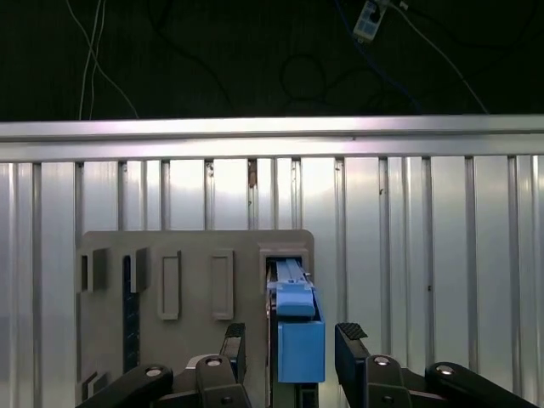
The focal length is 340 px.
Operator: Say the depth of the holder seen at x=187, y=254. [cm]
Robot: Around 29.6 cm.
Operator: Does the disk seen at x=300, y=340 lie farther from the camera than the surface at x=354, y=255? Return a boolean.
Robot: false
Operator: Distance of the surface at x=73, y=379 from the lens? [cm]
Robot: That's 30.3 cm.
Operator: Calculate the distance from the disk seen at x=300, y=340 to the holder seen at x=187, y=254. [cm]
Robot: Somewhere around 17.4 cm.
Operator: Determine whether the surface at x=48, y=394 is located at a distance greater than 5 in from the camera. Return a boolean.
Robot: true
